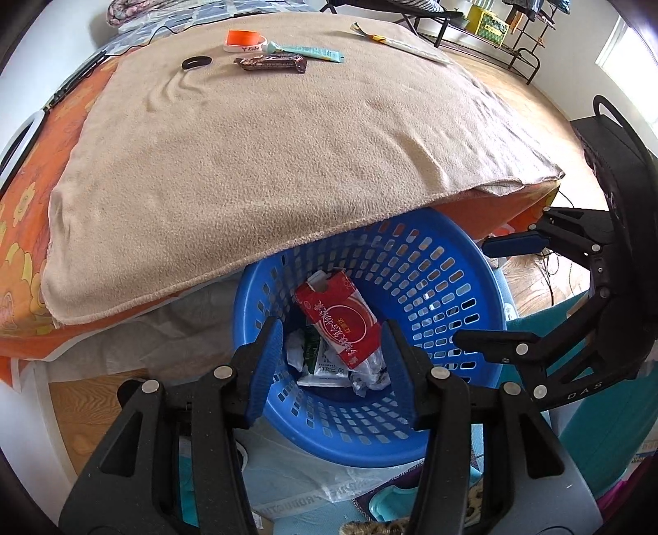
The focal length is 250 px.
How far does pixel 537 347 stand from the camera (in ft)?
0.292

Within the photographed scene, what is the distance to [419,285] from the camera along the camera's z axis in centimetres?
32.7

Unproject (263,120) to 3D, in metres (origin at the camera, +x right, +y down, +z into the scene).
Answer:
(-0.055, -0.115, 0.182)

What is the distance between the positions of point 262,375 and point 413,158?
0.624 feet

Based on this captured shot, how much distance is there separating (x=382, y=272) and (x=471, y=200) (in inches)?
6.60

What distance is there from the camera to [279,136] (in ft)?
0.584

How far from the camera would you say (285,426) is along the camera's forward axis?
148 millimetres

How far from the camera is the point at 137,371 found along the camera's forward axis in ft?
1.094

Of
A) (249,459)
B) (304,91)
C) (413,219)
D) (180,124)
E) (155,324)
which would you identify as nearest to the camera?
(180,124)

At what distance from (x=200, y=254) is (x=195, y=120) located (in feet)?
0.423

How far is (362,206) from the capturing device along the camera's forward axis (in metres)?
0.161

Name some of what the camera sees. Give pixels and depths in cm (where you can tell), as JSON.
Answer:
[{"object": "blue slotted basket", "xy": [452, 287], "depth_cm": 27.0}, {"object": "black hair tie", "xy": [196, 61]}, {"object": "orange tape roll", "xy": [242, 40]}, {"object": "teal sachet", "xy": [308, 50], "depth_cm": 23.7}, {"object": "black rack", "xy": [514, 53]}, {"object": "long pale strip", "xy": [407, 43]}]

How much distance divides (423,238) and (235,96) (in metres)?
0.247

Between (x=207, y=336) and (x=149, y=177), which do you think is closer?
(x=149, y=177)

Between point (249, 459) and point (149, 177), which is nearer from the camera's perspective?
point (149, 177)

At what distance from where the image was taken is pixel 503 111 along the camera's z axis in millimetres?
296

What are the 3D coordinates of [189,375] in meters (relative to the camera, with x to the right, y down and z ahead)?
(-0.241, 0.200, 0.355)

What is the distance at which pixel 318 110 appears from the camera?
196 millimetres
